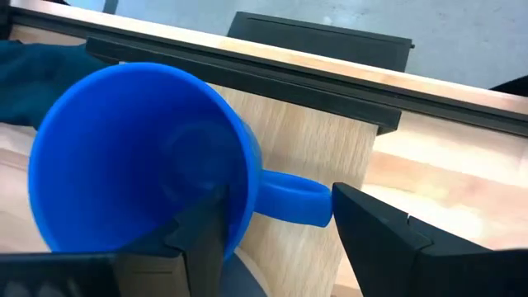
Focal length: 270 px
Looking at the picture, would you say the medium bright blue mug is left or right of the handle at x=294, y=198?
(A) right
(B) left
B

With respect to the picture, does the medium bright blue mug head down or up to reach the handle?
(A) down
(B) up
A

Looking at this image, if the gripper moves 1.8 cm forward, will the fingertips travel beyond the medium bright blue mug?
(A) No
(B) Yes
A

